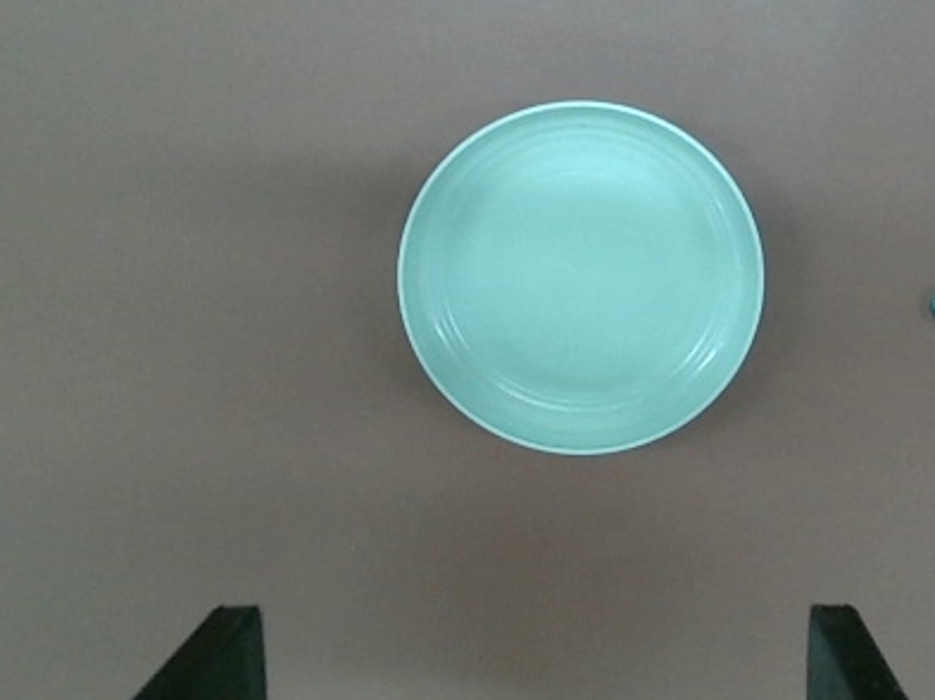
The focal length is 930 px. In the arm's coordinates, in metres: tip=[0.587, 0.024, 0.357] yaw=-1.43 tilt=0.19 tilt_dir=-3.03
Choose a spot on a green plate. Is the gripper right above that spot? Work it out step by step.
Green plate: pixel (581, 260)
Spot straight below the gripper: (581, 208)
Error right in the image ~ -0.001 m
Error up in the image ~ -0.029 m
Image right, in the arm's axes = (cos(yaw), sin(yaw)) = (cos(-1.43), sin(-1.43)) = (0.140, -0.990)
Image up, in the arm's axes = (-sin(yaw), cos(yaw)) = (0.990, 0.140)
Move = error right * image right + error up * image up = -0.001 * (0.140, -0.990) + (-0.029) * (0.990, 0.140) = (-0.029, -0.003) m
Target = tip + move = (0.587, 0.024) + (-0.029, -0.003) = (0.558, 0.021) m
Length of the move = sqrt((-0.029)**2 + (-0.003)**2) = 0.029 m
Lined up (within 0.02 m)? 0.029 >= 0.02, so no
